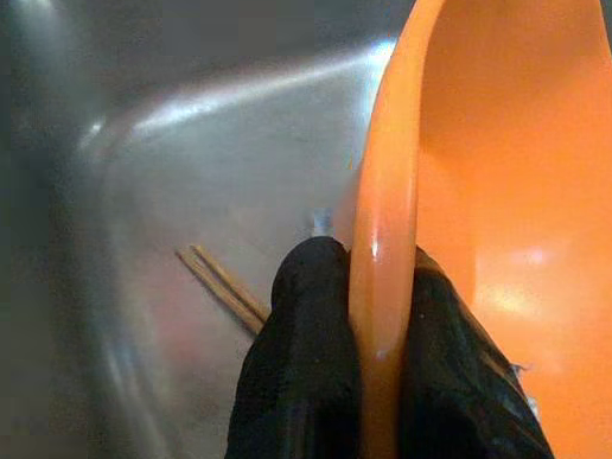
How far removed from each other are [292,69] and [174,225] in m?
0.144

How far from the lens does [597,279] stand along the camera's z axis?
0.177m

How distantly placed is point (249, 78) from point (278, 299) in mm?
286

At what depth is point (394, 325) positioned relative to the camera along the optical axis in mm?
67

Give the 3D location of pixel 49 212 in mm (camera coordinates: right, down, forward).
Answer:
(-116, -7, 219)

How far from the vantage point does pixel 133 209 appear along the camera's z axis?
280 mm

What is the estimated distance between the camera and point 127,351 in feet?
0.745

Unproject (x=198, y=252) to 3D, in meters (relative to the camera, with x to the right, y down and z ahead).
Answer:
(-0.063, 0.013, 0.284)

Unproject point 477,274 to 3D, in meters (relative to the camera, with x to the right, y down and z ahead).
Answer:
(0.063, 0.017, 0.174)

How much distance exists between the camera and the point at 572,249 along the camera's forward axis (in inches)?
7.04

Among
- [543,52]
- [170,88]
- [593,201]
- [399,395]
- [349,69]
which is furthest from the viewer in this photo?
[349,69]

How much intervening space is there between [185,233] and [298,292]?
0.754 feet

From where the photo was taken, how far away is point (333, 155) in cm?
33.6

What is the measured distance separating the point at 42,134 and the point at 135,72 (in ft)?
0.245

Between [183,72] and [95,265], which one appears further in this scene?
[183,72]

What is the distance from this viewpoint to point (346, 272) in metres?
0.075

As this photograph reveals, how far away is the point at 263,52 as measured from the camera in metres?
0.328

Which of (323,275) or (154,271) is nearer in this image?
(323,275)

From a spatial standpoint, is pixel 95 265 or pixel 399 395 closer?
pixel 399 395

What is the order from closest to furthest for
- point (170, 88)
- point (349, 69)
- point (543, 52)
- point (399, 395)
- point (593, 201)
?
point (399, 395)
point (543, 52)
point (593, 201)
point (170, 88)
point (349, 69)

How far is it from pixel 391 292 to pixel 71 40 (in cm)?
24.2

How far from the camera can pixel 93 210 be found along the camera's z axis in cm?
25.7

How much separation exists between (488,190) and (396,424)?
125 mm
